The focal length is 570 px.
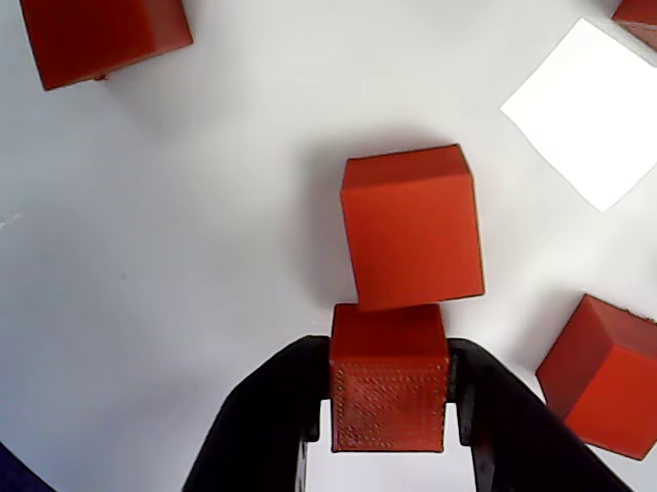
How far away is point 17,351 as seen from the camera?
0.401 ft

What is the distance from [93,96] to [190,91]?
0.024m

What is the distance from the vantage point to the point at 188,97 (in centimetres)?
10.8

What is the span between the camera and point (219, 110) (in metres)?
0.109

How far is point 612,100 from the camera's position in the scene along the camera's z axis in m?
0.110

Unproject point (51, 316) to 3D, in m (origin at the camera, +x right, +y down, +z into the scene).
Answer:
(-0.080, 0.019, 0.119)

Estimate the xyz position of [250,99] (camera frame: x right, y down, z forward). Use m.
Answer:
(-0.024, -0.029, 0.108)

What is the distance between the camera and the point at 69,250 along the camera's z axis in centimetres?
11.5

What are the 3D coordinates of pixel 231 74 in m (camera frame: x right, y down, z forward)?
(-0.028, -0.034, 0.107)

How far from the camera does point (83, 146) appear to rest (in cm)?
10.9

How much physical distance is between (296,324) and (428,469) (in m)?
0.052

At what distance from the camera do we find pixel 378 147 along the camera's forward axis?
0.112m

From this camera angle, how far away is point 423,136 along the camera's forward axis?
11.1 cm

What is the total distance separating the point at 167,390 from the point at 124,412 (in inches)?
0.66

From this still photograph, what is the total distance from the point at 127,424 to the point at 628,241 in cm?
13.3

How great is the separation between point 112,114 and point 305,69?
44 mm

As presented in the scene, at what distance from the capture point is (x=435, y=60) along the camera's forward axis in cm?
10.7
